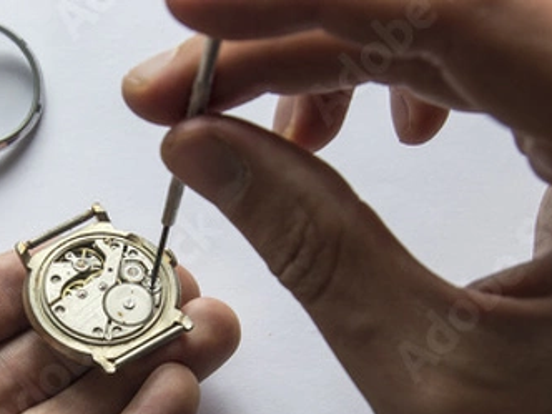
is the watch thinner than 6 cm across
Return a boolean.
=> True
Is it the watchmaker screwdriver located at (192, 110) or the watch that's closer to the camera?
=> The watchmaker screwdriver.
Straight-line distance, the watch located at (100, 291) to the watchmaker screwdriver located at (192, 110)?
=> 6.3 cm.
